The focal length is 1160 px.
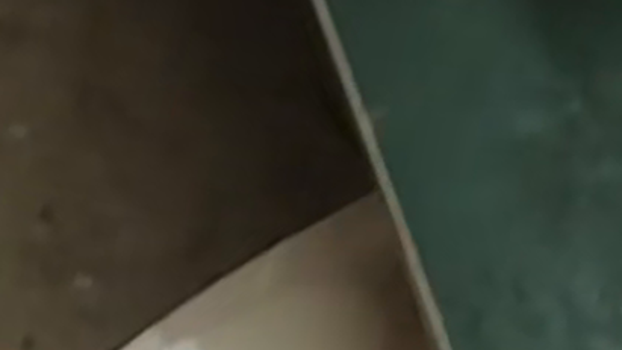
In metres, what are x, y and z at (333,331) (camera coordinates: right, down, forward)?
(0.010, 0.068, 0.513)

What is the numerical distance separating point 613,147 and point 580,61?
1.34 inches

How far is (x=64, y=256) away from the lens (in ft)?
3.89

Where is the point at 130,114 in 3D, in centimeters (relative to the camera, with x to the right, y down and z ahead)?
(-18.8, -6.5, 124.1)

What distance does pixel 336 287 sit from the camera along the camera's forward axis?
53.6 centimetres

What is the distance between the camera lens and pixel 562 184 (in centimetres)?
36.7

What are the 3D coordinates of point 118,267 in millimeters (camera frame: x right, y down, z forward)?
(-187, 90, 1172)

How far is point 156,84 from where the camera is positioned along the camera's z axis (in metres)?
1.24

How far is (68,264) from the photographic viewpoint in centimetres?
118.1

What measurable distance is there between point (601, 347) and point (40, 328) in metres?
0.88

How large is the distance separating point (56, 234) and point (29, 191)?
59 millimetres

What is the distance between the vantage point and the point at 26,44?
127.4cm

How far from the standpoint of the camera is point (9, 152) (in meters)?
1.24

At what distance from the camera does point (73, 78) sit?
126.2 centimetres

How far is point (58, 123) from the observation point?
125.4 cm
